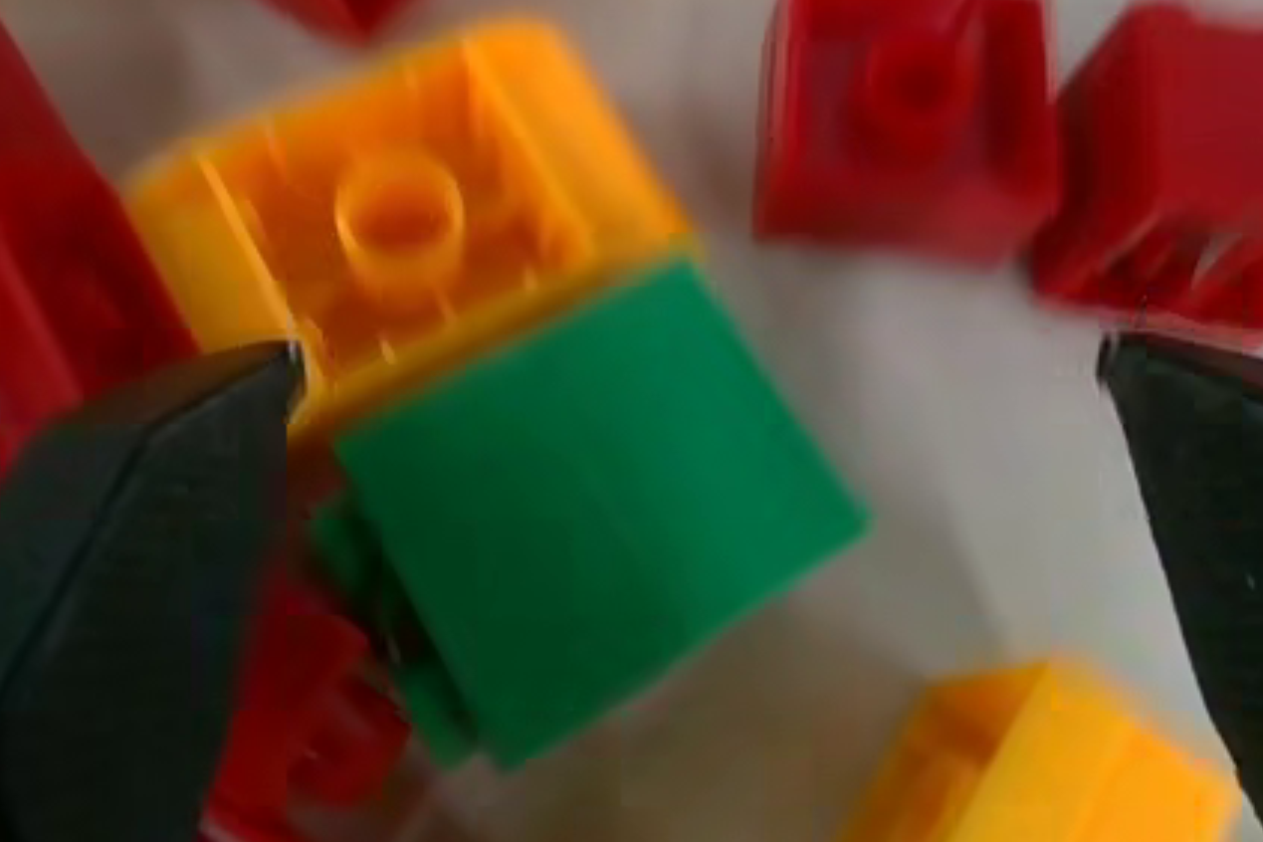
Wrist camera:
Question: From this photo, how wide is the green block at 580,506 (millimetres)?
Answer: Best guess: 38 millimetres.

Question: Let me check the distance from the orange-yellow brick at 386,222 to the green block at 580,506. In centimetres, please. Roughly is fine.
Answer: Straight line: 4 centimetres.

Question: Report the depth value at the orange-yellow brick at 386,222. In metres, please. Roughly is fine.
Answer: 0.12 metres from the camera.

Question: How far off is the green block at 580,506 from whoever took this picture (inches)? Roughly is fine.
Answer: About 4 inches.

